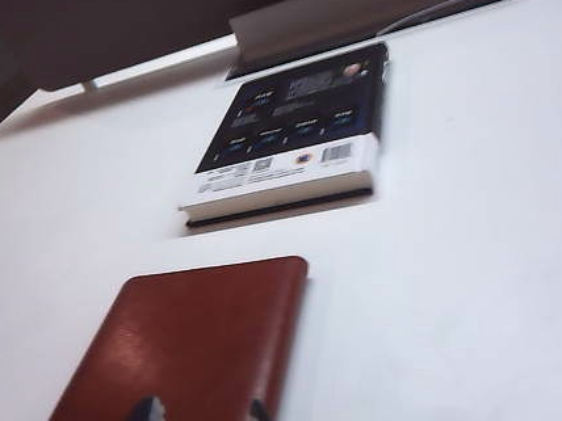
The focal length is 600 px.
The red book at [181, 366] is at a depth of 0.364m.
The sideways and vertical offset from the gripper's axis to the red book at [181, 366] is 0.038m to the left and 0.212m down.
